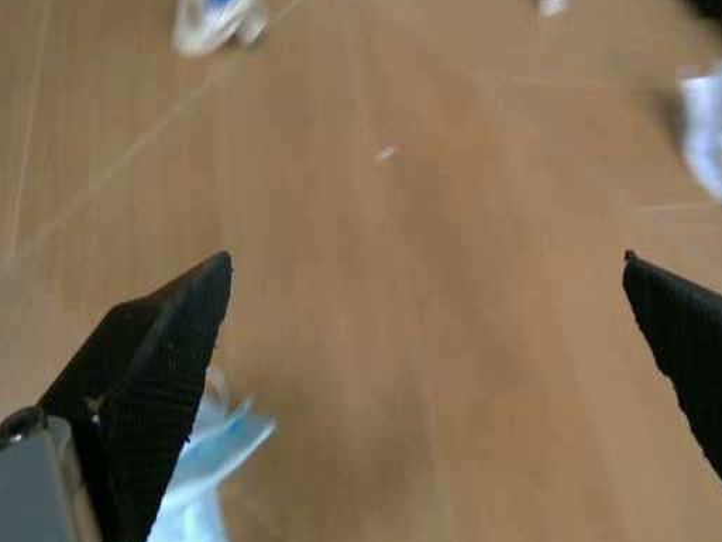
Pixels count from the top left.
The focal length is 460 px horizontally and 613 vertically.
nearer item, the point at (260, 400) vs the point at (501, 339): point at (260, 400)
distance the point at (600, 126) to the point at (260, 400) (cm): 41.4
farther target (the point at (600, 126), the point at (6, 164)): point at (600, 126)
